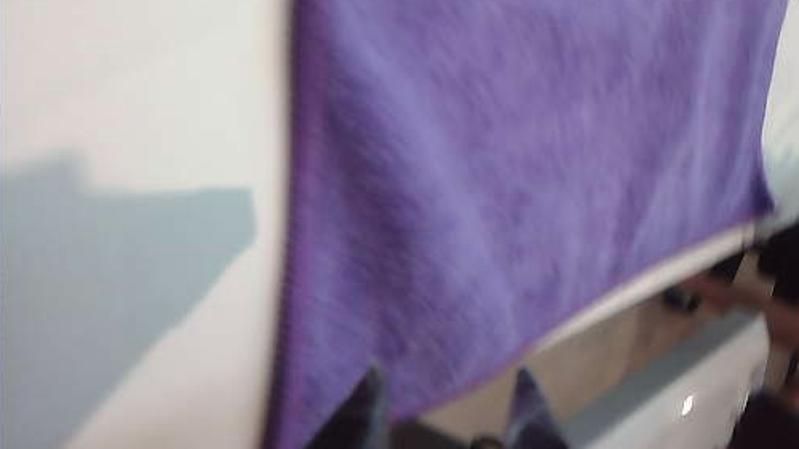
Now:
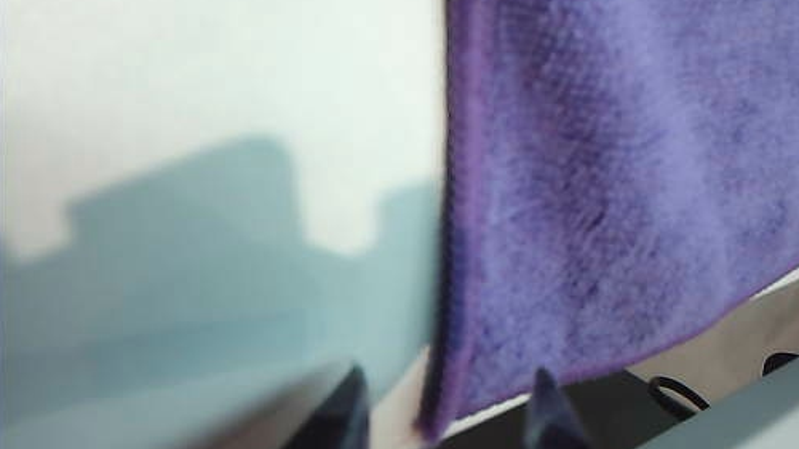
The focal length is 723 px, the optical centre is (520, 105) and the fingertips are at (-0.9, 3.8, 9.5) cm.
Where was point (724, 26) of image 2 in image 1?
[501, 141]
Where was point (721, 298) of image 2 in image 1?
[509, 347]
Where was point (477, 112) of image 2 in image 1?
[310, 218]
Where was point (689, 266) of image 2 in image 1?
[481, 323]
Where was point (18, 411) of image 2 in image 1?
out of view
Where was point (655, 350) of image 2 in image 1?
[456, 396]
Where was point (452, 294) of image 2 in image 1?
[285, 357]
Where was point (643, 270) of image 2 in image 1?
[443, 329]
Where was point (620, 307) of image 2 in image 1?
[425, 361]
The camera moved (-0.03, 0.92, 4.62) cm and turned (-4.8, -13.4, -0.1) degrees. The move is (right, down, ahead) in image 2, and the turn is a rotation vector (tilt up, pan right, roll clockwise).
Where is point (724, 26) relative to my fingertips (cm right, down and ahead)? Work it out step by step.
Match in image 1: (501, 141)
Lens distortion: small
Corrected for the turn = (501, 141) rotated by (4.8, 13.4, 0.1) degrees = (672, 80)
Disparity in y = 80 − 26 = 54 px
Pixels from centre = 80 − 105 = -25 px
Depth = (focal length × move down − pixels from centre × move ahead) ÷ disparity = (723 × 0.92 − (-25) × 4.62) ÷ 54 = (665.16 − (-115.5)) ÷ 54 = 780.66 ÷ 54 = 14.5 cm
Right of the camera = (x − centre x) × depth ÷ focal length = (724 − 520) × 14.5 ÷ 723 = 4.1 cm
Down from the camera = (y − centre y) × depth ÷ focal length = (26 − 105) × 14.5 ÷ 723 = -1.6 cm
Offset = (right, down, depth) − fingertips = (4.1, -1.6, 14.5) − (-0.9, 3.8, 9.5) = (5.0, -5.4, 5.0) cm
Is that point where the fingertips would close? no
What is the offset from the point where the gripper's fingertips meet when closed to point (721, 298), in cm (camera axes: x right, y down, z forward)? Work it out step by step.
Match in image 1: (509, 347)
Lens distortion: small
Corrected for the turn = (509, 347) rotated by (4.8, 13.4, 0.1) degrees = (679, 286)
Disparity in x = 679 − 721 = -42 px
Pixels from centre = 679 − 520 = 159 px
Depth = (focal length × move right − pixels from centre × move ahead) ÷ disparity = (723 × (-0.03) − 159 × 4.62) ÷ (-42) = (-21.69 − 734.58) ÷ (-42) = -756.27 ÷ (-42) = 18.0 cm
Right of the camera = (x − centre x) × depth ÷ focal length = (721 − 520) × 18.0 ÷ 723 = 5.0 cm
Down from the camera = (y − centre y) × depth ÷ focal length = (298 − 105) × 18.0 ÷ 723 = 4.8 cm
Offset = (right, down, depth) − fingertips = (5.0, 4.8, 18.0) − (-0.9, 3.8, 9.5) = (5.9, 1.0, 8.5) cm
Is that point where the fingertips would close? no
